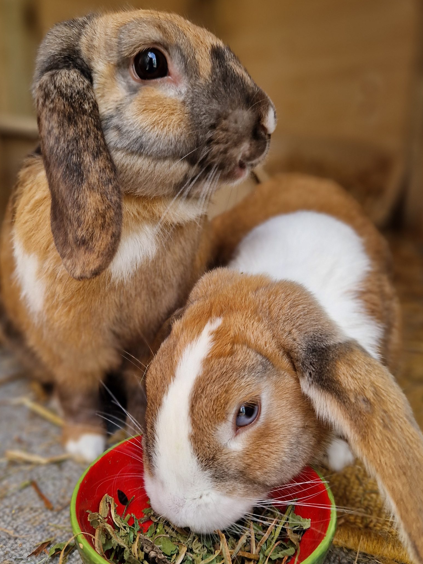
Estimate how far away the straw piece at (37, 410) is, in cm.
35.1
